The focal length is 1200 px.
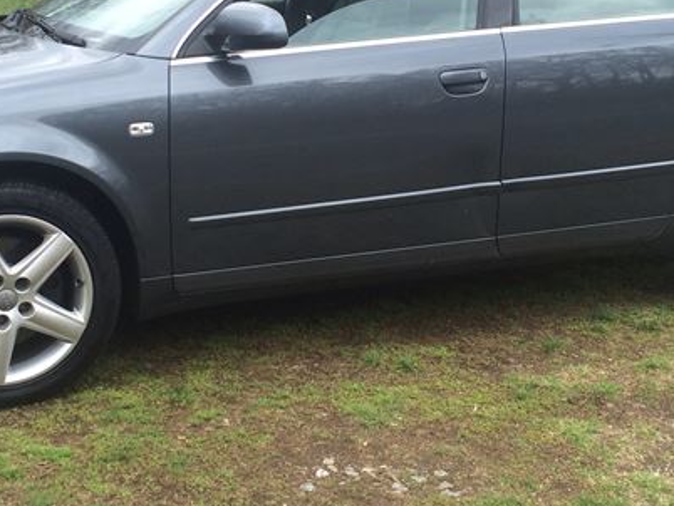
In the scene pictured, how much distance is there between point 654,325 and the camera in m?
4.53

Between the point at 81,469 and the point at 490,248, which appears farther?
the point at 490,248

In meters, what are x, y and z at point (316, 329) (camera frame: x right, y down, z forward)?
(-0.08, 0.28, 4.40)

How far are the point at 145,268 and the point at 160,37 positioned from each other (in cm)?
75

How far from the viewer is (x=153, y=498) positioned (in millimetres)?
3188

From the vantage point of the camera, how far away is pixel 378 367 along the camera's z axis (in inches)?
159

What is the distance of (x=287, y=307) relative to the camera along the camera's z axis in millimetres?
4603

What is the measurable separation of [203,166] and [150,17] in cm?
60

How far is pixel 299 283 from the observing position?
159 inches

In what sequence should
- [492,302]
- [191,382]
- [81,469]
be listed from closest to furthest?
[81,469] → [191,382] → [492,302]

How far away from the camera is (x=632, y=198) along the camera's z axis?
4423 mm

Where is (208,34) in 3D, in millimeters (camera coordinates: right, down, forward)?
(-413, -703, 3807)

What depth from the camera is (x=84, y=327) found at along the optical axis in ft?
12.1

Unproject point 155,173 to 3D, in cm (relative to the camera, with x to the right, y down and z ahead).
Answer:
(-57, -25, 371)

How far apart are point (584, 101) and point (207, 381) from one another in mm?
1634

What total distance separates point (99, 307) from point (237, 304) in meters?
0.81

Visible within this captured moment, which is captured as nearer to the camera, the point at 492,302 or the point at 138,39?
the point at 138,39

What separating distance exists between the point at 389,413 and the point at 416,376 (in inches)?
12.3

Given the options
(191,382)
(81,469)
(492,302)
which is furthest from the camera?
(492,302)

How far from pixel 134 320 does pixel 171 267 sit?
0.28 m

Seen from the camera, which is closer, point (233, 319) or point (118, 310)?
point (118, 310)

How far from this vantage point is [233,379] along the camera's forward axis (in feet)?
12.9

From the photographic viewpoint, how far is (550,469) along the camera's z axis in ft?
11.2
